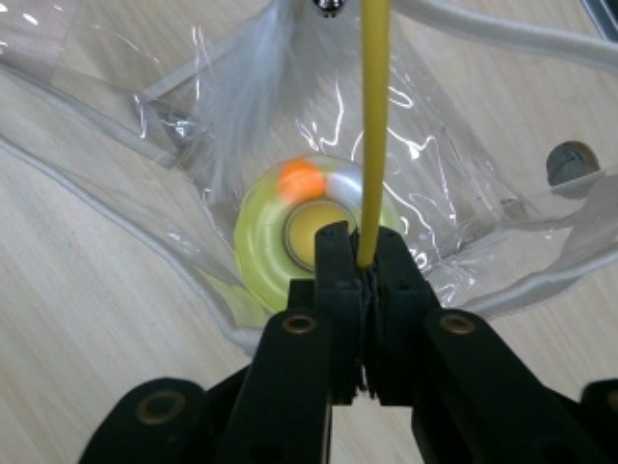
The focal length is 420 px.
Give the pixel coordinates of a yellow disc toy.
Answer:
(296,236)

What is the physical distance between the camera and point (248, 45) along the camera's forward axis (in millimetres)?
325

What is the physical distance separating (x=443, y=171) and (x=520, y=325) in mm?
143

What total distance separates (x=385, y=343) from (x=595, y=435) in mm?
35

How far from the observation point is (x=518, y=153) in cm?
34.2

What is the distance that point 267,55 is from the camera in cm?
32.6

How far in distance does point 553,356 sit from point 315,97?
0.950 feet

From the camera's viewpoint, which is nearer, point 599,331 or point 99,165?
point 99,165

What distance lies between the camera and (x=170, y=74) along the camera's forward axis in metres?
0.32

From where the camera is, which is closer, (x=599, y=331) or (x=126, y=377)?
(x=126, y=377)

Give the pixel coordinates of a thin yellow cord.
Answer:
(373, 126)

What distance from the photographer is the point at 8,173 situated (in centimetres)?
31.4

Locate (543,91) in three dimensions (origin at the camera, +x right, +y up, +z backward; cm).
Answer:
(19.6, 11.7, -34.4)

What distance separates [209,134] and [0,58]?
0.435ft

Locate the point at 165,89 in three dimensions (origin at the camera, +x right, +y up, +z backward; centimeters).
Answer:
(-10.9, 10.7, -31.9)

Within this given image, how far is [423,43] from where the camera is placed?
33.5cm

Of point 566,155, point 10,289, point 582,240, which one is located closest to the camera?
point 582,240

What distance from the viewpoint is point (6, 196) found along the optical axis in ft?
1.03

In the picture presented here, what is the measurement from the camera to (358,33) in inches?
13.03
